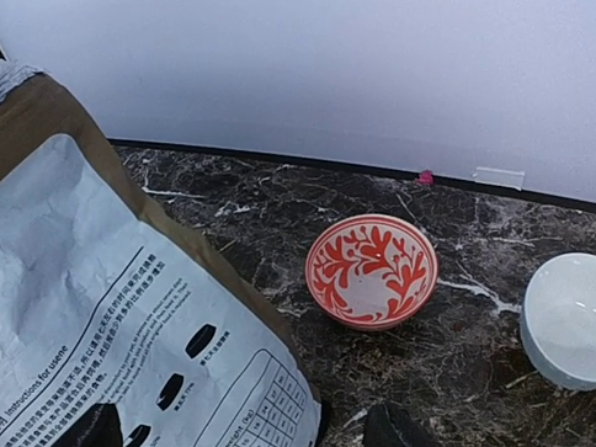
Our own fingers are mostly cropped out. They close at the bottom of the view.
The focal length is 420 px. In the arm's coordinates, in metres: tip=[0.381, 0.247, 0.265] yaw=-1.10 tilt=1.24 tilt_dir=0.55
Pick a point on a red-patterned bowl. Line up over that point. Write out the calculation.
Red-patterned bowl: pixel (371, 270)
Where the gripper would land: below the picture
Offset right in the picture ≈ 0.072 m
Offset up in the picture ≈ 0.207 m
Picture right, in the arm's axes = (cos(yaw), sin(yaw)) = (cos(-1.10), sin(-1.10)) = (0.454, -0.891)
Picture up, in the arm's axes = (-sin(yaw), cos(yaw)) = (0.891, 0.454)
Move = offset right × picture right + offset up × picture up = 0.072 × (0.454, -0.891) + 0.207 × (0.891, 0.454) = (0.217, 0.030) m
Target = tip + move = (0.381, 0.247) + (0.217, 0.030) = (0.598, 0.277) m
Distance to move = √(0.217² + 0.030²) = 0.219 m
Lined up already (within 0.02 m)? 0.219 ≥ 0.02, so no
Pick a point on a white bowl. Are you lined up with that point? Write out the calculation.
White bowl: pixel (585, 310)
Where the gripper would land: below the picture
Offset right in the picture ≈ 0.256 m
Offset up in the picture ≈ 0.106 m
Picture right, in the arm's axes = (cos(yaw), sin(yaw)) = (cos(-1.10), sin(-1.10)) = (0.454, -0.891)
Picture up, in the arm's axes = (-sin(yaw), cos(yaw)) = (0.891, 0.454)
Move = offset right × picture right + offset up × picture up = 0.256 × (0.454, -0.891) + 0.106 × (0.891, 0.454) = (0.211, -0.180) m
Target = tip + move = (0.381, 0.247) + (0.211, -0.180) = (0.592, 0.067) m
Distance to move = √(0.211² + (-0.180)²) = 0.277 m
Lined up (within 0.02 m)? 0.277 ≥ 0.02, so no
